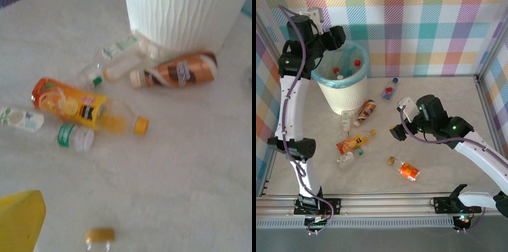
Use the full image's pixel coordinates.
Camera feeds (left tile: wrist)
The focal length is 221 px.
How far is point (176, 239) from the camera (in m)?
0.325
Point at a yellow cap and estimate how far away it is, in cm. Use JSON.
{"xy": [99, 236], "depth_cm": 30.1}
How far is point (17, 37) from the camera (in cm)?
50.1
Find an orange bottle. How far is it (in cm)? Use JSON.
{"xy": [77, 106], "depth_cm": 35.8}
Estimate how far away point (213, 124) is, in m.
0.411
